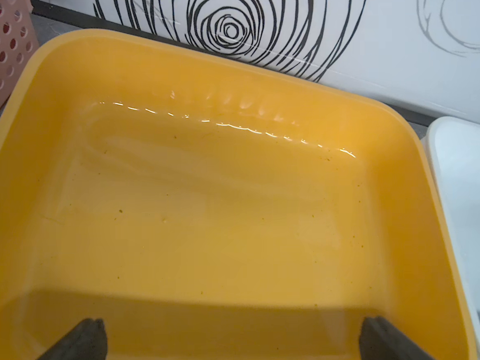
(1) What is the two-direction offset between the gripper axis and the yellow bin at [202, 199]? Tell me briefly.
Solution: Shift 27 millimetres left and 53 millimetres down.
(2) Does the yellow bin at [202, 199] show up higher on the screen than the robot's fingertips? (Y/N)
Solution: Y.
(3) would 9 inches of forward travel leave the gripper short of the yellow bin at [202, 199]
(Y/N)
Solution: N.
